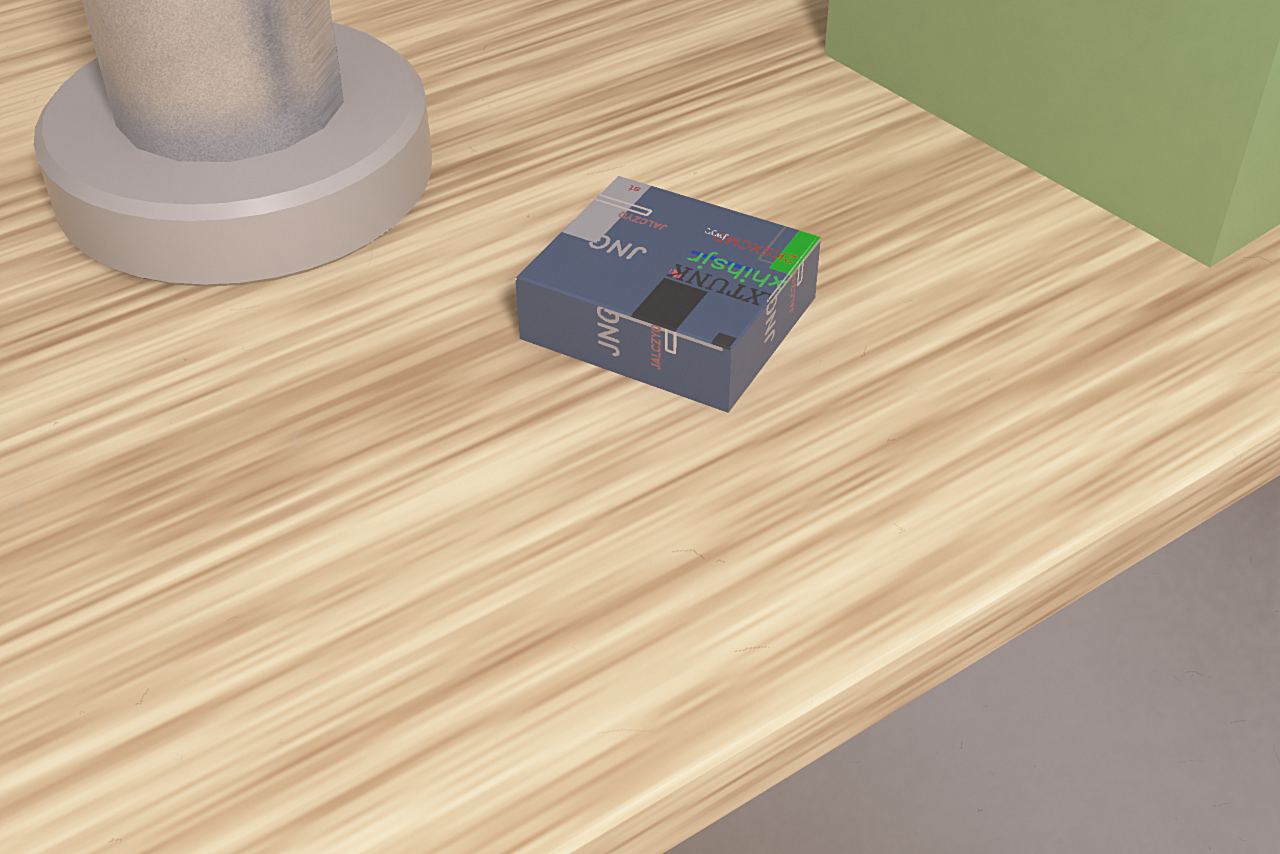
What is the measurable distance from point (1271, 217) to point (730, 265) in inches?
8.30

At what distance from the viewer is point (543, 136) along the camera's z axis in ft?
2.026

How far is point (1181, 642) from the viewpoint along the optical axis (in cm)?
144.2

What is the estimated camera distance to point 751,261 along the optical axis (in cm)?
50.8

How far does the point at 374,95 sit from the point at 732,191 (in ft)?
0.460

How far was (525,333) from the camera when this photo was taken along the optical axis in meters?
0.517

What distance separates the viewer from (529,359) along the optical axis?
0.514 meters

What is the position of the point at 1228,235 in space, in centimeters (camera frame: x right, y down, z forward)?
(21.0, -6.8, 54.5)

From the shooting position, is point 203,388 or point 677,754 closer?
point 677,754

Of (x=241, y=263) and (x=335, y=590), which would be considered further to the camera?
(x=241, y=263)

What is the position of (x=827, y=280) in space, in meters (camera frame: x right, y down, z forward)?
(0.067, -0.052, 0.546)

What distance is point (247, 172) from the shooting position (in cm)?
53.5

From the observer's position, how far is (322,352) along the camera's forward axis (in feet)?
1.696

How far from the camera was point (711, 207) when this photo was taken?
1.743 feet

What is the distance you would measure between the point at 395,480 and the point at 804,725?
0.487 feet

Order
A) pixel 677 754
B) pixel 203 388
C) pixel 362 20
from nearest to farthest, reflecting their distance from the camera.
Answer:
pixel 677 754 → pixel 203 388 → pixel 362 20

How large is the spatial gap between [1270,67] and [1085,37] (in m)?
0.074

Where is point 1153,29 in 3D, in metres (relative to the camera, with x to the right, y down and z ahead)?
(0.177, -0.137, 0.525)

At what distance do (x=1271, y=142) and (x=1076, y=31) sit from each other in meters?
0.079

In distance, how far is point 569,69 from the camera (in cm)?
65.7

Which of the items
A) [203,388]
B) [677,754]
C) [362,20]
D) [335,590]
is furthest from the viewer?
[362,20]
